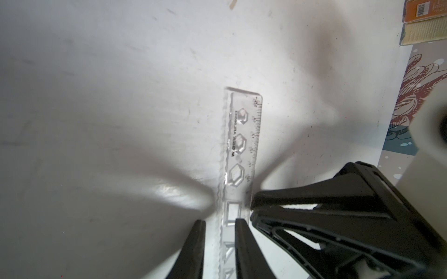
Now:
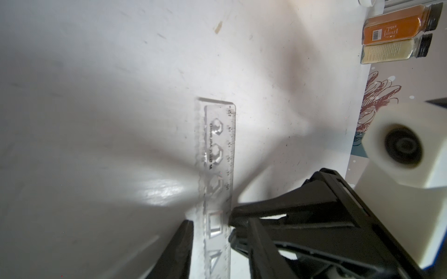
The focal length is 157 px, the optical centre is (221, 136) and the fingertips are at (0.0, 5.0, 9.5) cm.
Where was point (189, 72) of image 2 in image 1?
[202, 52]
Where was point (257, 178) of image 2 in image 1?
[276, 169]
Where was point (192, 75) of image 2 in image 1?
[205, 55]
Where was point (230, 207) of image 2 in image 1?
[250, 197]
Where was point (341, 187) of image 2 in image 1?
[378, 180]
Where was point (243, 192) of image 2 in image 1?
[264, 182]
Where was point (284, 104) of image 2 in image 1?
[307, 90]
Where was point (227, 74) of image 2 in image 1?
[243, 54]
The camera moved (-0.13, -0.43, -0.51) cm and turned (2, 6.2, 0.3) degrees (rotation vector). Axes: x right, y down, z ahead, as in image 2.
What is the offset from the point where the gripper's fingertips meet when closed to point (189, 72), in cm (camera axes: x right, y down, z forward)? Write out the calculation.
Match in image 1: (202, 52)
Lens distortion: small
Without the rotation = (202, 52) rotated by (-2, -6.2, -0.3) degrees = (185, 58)
Parallax in y = 58 − 72 = -14 px
Pixels from centre = 58 − 136 = -78 px
Depth = (focal length × move down − pixels from centre × move ahead) ÷ parallax = (157 × (-0.43) − (-78) × (-0.51)) ÷ (-14) = (-67.51 − 39.78) ÷ (-14) = -107.29 ÷ (-14) = 7.7 cm
Right of the camera ≈ -1.5 cm
Down from the camera ≈ -2.9 cm
Offset = (right, down, depth) − fingertips = (-1.5, -2.9, 7.7) − (0.0, 5.0, 9.5) = (-1.5, -7.9, -1.8) cm
Would closing now pinch that exact spot? no
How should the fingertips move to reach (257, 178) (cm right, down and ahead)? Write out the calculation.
Match in image 1: (276, 169)
Lens distortion: small
Without the rotation = (276, 169) rotated by (-2, -6.2, -0.3) degrees = (258, 173)
Parallax in y = 173 − 178 = -5 px, too small to triangulate
Depth ≈ 14.2 cm
Right of the camera ≈ 3.3 cm
Down from the camera ≈ 3.5 cm
Offset = (right, down, depth) − fingertips = (3.3, 3.5, 14.2) − (0.0, 5.0, 9.5) = (3.3, -1.5, 4.7) cm
Would closing now pinch that exact spot? no
